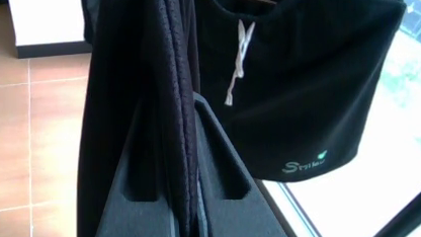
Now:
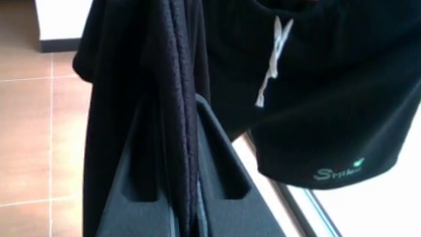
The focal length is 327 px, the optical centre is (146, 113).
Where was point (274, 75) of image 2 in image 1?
[241, 75]
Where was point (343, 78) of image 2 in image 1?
[303, 76]
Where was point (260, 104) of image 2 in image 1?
[229, 103]
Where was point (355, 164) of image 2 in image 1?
[319, 156]
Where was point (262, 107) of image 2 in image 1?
[231, 106]
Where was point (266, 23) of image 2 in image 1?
[231, 27]
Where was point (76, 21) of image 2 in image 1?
[51, 27]
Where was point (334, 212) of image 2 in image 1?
[306, 202]
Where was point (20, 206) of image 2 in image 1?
[0, 213]
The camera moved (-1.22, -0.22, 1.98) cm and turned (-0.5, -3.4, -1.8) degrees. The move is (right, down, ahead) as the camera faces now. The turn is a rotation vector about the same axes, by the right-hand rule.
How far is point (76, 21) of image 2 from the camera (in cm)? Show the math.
In image 1: (51, 27)
Lens distortion: small
Corrected for the turn = (51, 27) rotated by (0.5, 3.4, 1.8) degrees = (74, 23)
Parallax in x = 74 - 76 = -2 px, too small to triangulate
Depth ≈ 186.4 cm
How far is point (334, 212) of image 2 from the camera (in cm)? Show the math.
In image 1: (306, 202)
Lens distortion: small
Corrected for the turn = (306, 202) rotated by (0.5, 3.4, 1.8) degrees = (327, 207)
Parallax in x = 327 - 334 = -7 px, too small to triangulate
Depth ≈ 117.3 cm
